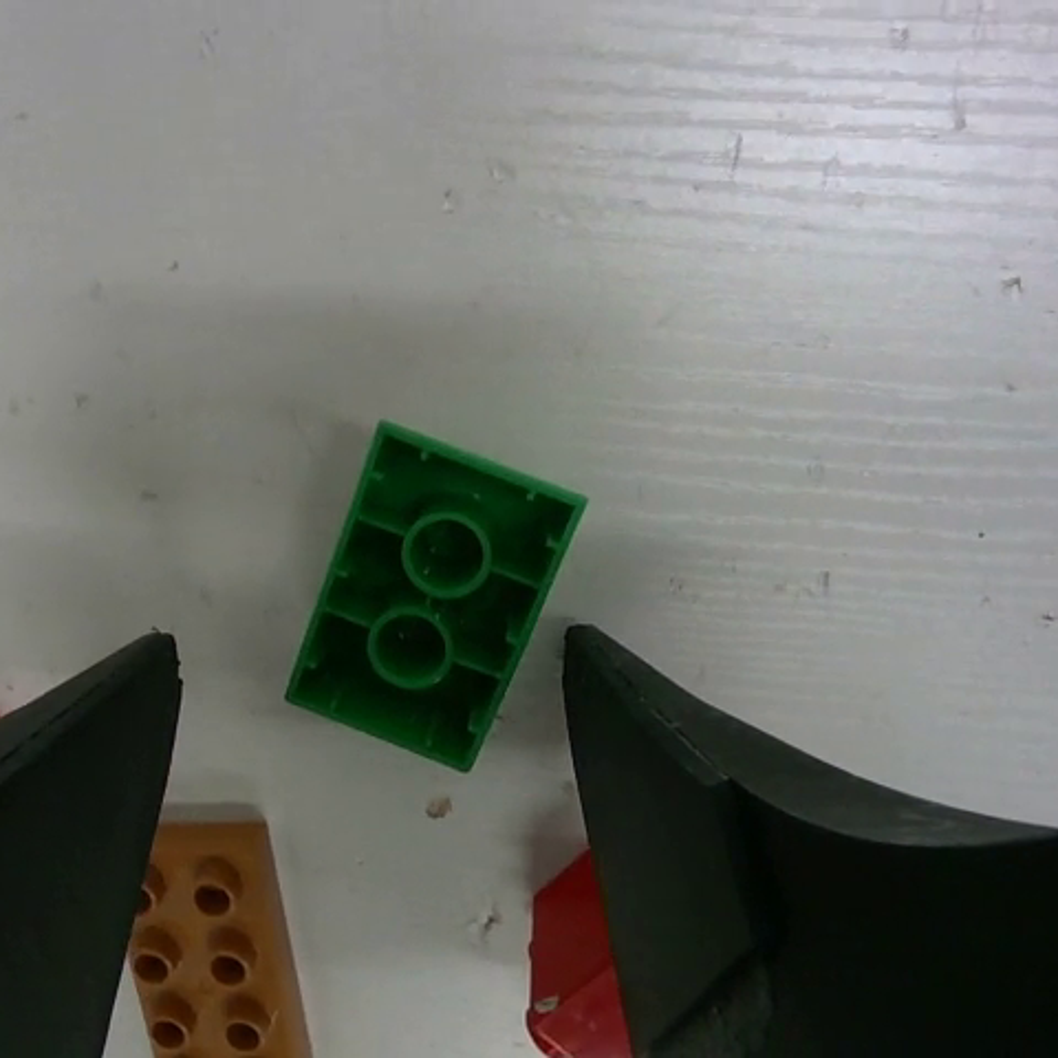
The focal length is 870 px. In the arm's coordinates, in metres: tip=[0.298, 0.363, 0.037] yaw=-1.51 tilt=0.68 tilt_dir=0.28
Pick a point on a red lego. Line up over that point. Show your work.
Red lego: at (576, 1019)
Spot straight below the gripper: (370, 647)
Error right in the image ≈ 0.036 m
Error up in the image ≈ -0.052 m
Image right, in the arm's axes = (cos(yaw), sin(yaw)) = (cos(-1.51), sin(-1.51)) = (0.061, -0.998)
Image up, in the arm's axes = (-sin(yaw), cos(yaw)) = (0.998, 0.061)
Move = error right × image right + error up × image up = 0.036 × (0.061, -0.998) + (-0.052) × (0.998, 0.061) = (-0.050, -0.039) m
New position = tip + move = (0.298, 0.363) + (-0.050, -0.039) = (0.248, 0.324) m
Length of the move = √((-0.050)² + (-0.039)²) = 0.063 m
Lined up already (within 0.02 m)? 0.063 ≥ 0.02, so no
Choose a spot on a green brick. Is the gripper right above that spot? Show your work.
Green brick: at (452, 545)
Spot straight below the gripper: (370, 647)
Error right in the image ≈ 0.015 m
Error up in the image ≈ 0.021 m
Image right, in the arm's axes = (cos(yaw), sin(yaw)) = (cos(-1.51), sin(-1.51)) = (0.061, -0.998)
Image up, in the arm's axes = (-sin(yaw), cos(yaw)) = (0.998, 0.061)
Move = error right × image right + error up × image up = 0.015 × (0.061, -0.998) + 0.021 × (0.998, 0.061) = (0.022, -0.014) m
New position = tip + move = (0.298, 0.363) + (0.022, -0.014) = (0.320, 0.349) m
Length of the move = √(0.022² + (-0.014)²) = 0.026 m
Lined up (within 0.02 m)? 0.026 ≥ 0.02, so no
